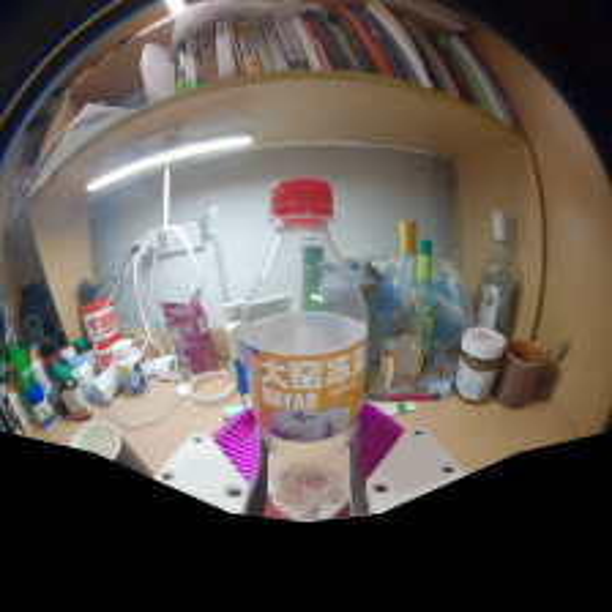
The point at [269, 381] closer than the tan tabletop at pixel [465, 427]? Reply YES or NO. YES
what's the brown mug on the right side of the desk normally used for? drinking hot drinks
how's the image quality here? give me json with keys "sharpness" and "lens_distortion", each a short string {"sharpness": "a bit soft", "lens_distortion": "strong fisheye"}
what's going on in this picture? a clear plastic bottle with a red cap and an orange label is held up close to the camera by a gripper, in front of a cluttered desk with bottles, jars, cables and a shelf of books above.
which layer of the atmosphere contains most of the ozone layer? the stratosphere
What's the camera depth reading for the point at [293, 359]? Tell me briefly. Estimated at 3.4 inches.
